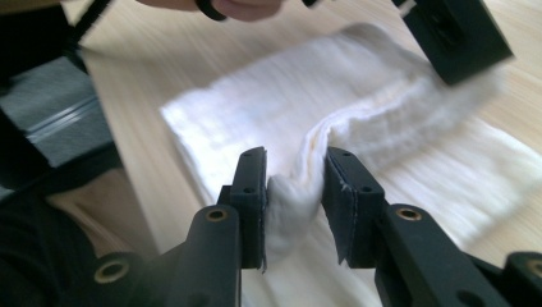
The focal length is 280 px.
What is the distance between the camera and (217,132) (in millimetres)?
168

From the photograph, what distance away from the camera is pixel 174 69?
21.0 cm

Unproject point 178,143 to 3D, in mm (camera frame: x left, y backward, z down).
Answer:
(56, -170, -6)

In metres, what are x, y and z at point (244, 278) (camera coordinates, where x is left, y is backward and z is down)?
(0.012, -0.126, 0.057)

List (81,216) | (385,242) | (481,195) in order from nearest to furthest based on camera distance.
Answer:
(385,242), (481,195), (81,216)

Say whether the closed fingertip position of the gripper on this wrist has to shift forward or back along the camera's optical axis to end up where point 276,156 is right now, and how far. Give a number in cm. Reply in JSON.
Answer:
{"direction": "forward", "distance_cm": 3.8}

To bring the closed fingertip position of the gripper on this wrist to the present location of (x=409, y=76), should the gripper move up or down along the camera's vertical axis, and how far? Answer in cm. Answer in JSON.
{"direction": "up", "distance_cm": 5.0}

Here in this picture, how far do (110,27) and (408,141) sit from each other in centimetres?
27.0

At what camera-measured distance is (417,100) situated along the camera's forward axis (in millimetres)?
143

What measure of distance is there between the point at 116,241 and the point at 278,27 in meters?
0.216

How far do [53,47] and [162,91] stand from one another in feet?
4.424

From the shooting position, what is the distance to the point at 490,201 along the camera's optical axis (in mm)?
128

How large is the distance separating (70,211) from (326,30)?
10.50 inches

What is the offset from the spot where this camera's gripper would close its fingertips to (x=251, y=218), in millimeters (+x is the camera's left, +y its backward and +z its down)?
(14, 40, 10)

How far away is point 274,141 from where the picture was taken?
0.526 ft

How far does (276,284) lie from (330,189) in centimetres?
5.9

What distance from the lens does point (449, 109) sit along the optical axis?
148 millimetres

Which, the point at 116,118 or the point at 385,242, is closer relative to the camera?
the point at 385,242

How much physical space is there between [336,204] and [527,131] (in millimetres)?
136

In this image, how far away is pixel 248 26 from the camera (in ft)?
0.745

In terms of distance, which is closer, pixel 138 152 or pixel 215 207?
pixel 215 207

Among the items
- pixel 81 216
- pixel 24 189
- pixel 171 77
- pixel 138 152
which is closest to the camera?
pixel 138 152

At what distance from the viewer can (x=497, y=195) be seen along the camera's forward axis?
0.129 m

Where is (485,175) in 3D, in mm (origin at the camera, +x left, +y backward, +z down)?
(-105, -135, 11)

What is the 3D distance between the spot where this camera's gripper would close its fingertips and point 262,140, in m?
0.053

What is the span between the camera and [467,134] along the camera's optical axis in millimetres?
149

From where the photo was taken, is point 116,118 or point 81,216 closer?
point 116,118
